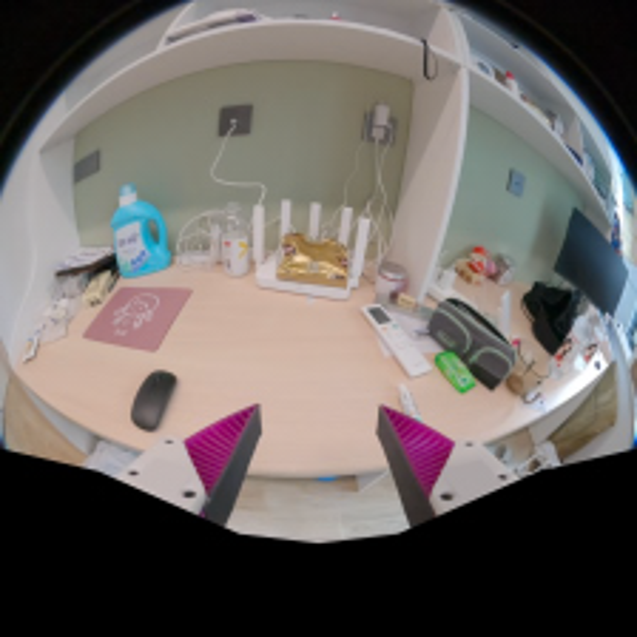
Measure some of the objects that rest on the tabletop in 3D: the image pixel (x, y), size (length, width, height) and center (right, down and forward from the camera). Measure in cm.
black computer mouse: [154, 393], [10.5, 5.7, 2.6], [-24.8, 12.5, 30.0] cm

